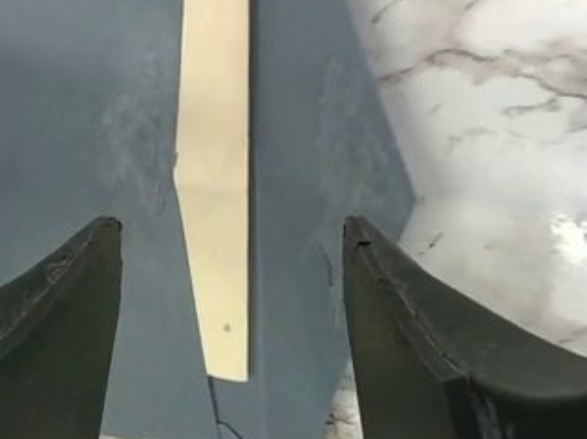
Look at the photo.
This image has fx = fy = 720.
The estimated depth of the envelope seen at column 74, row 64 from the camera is 24 cm.
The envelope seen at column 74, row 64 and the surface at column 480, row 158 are 14 cm apart.
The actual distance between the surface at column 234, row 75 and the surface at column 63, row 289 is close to 14 cm.
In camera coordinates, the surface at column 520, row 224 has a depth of 22 cm.
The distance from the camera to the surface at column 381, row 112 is 22 cm.
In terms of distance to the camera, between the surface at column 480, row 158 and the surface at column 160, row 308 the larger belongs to the surface at column 160, row 308.
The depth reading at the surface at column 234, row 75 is 23 cm.
